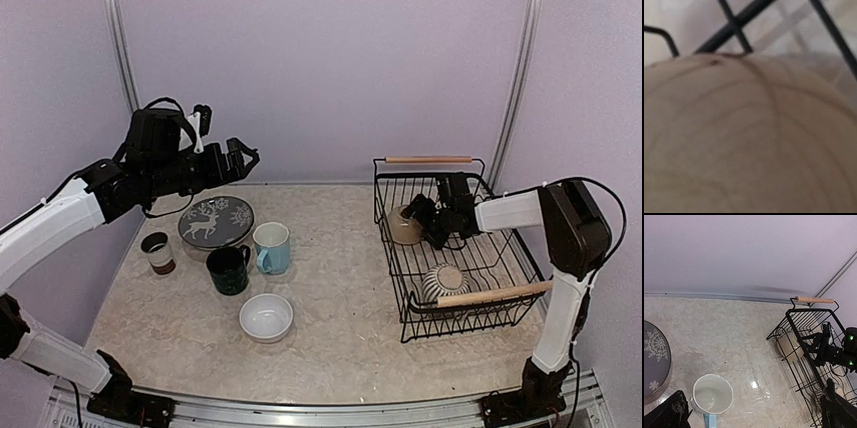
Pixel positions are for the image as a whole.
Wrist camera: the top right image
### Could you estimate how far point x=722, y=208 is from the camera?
0.074 m

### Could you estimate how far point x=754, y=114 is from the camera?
0.087 m

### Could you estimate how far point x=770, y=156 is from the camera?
0.082 m

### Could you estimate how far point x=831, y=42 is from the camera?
0.144 m

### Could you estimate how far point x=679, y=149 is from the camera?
0.076 m

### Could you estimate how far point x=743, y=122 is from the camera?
0.084 m

